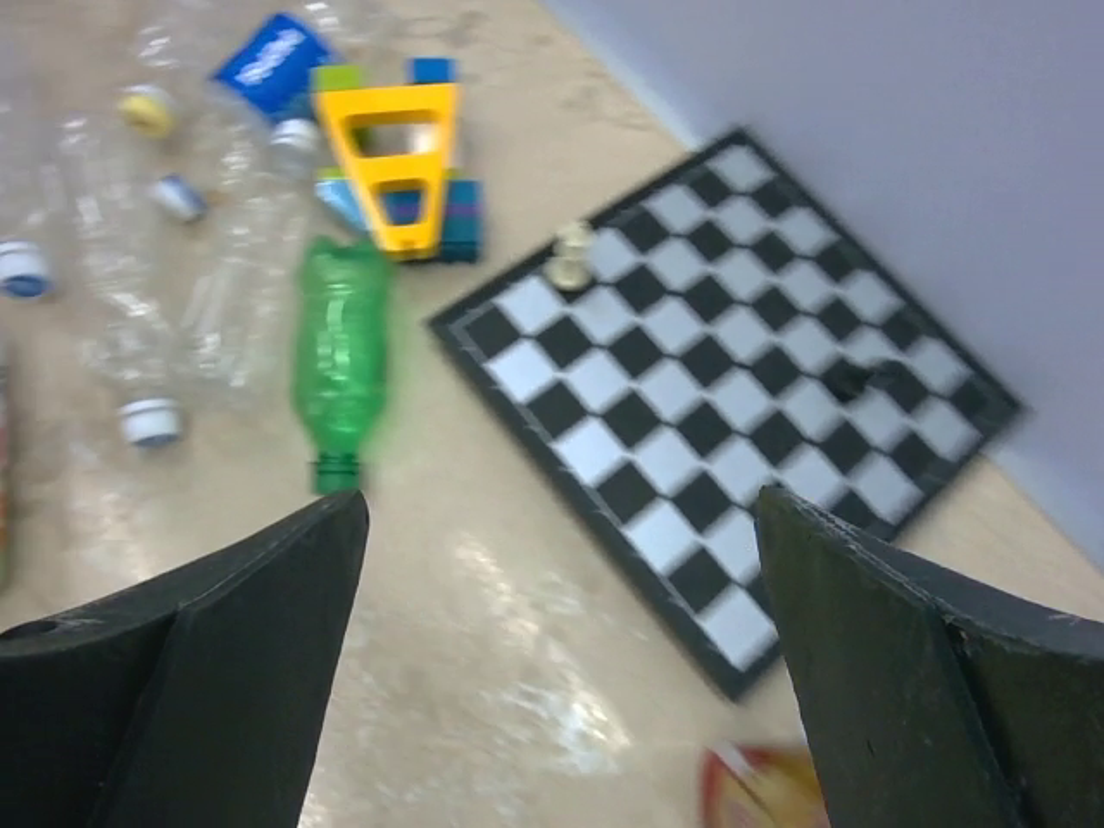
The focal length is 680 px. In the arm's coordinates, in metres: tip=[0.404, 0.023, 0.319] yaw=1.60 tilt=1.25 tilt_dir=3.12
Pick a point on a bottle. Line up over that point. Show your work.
Bottle: pixel (338, 383)
Going straight down, the gripper lands at: (495, 624)
Error right in the picture: about -0.100 m
Error up in the picture: about 0.133 m
Picture right, in the arm's axes = (cos(yaw), sin(yaw)) = (cos(1.60), sin(1.60)) = (-0.029, 1.000)
Picture up, in the arm's axes = (-sin(yaw), cos(yaw)) = (-1.000, -0.029)
Move = error right * picture right + error up * picture up = -0.100 * (-0.029, 1.000) + 0.133 * (-1.000, -0.029) = (-0.130, -0.104) m
Target = tip + move = (0.404, 0.023) + (-0.130, -0.104) = (0.274, -0.081) m
Distance to move = sqrt((-0.130)^2 + (-0.104)^2) = 0.166 m
Lined up already (within 0.02 m)? 0.166 >= 0.02, so no
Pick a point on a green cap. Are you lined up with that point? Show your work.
Green cap: pixel (335, 470)
Going straight down, the gripper lands at: (495, 624)
Error right in the picture: about -0.102 m
Error up in the picture: about 0.087 m
Picture right, in the arm's axes = (cos(yaw), sin(yaw)) = (cos(1.60), sin(1.60)) = (-0.029, 1.000)
Picture up, in the arm's axes = (-sin(yaw), cos(yaw)) = (-1.000, -0.029)
Move = error right * picture right + error up * picture up = -0.102 * (-0.029, 1.000) + 0.087 * (-1.000, -0.029) = (-0.084, -0.105) m
Target = tip + move = (0.404, 0.023) + (-0.084, -0.105) = (0.320, -0.082) m
Distance to move = sqrt((-0.084)^2 + (-0.105)^2) = 0.134 m
Lined up (within 0.02 m)? 0.134 >= 0.02, so no
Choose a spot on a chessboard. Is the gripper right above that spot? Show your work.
Chessboard: pixel (737, 352)
Going straight down, the gripper lands at: (495, 624)
Error right in the picture: about 0.162 m
Error up in the picture: about 0.183 m
Picture right, in the arm's axes = (cos(yaw), sin(yaw)) = (cos(1.60), sin(1.60)) = (-0.029, 1.000)
Picture up, in the arm's axes = (-sin(yaw), cos(yaw)) = (-1.000, -0.029)
Move = error right * picture right + error up * picture up = 0.162 * (-0.029, 1.000) + 0.183 * (-1.000, -0.029) = (-0.188, 0.157) m
Target = tip + move = (0.404, 0.023) + (-0.188, 0.157) = (0.216, 0.180) m
Distance to move = sqrt((-0.188)^2 + 0.157^2) = 0.245 m
Lined up (within 0.02 m)? 0.245 >= 0.02, so no
